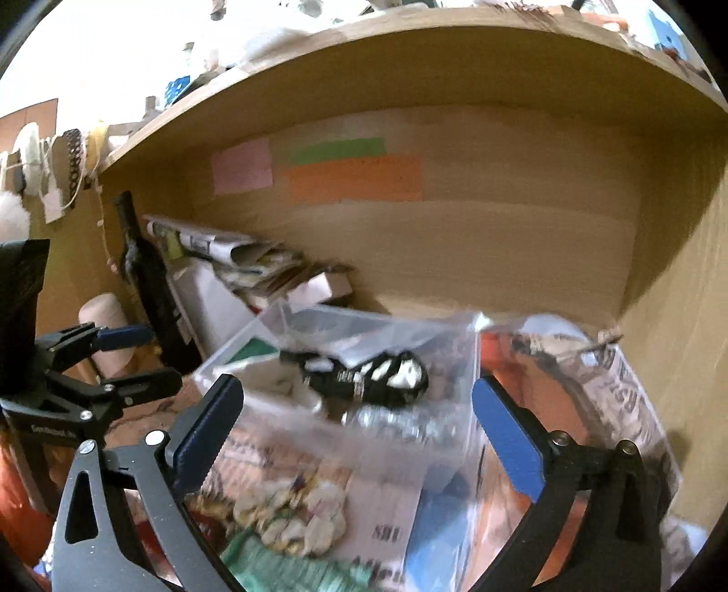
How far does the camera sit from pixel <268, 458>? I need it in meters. Approximately 0.236 meters.
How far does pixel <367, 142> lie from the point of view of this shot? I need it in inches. Close to 13.2 inches.
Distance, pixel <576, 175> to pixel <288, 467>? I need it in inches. My estimate is 18.2 inches.
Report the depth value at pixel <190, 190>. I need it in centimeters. The depth is 48.7 centimeters.
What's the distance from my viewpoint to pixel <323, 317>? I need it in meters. Around 0.363 meters.
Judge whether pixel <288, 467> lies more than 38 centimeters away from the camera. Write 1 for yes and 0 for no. 0
